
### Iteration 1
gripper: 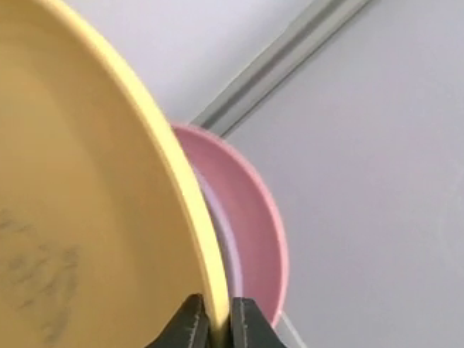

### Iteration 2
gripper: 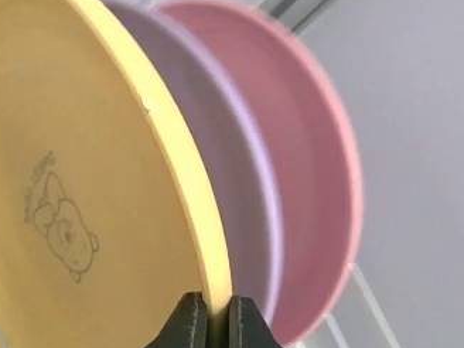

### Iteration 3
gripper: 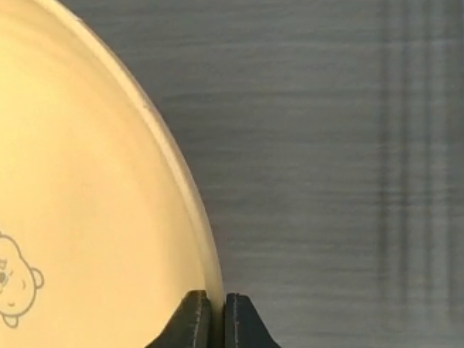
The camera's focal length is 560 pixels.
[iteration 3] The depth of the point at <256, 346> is 4 inches.
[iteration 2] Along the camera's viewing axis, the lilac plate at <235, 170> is 8 inches out.
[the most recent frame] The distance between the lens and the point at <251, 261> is 14 inches.
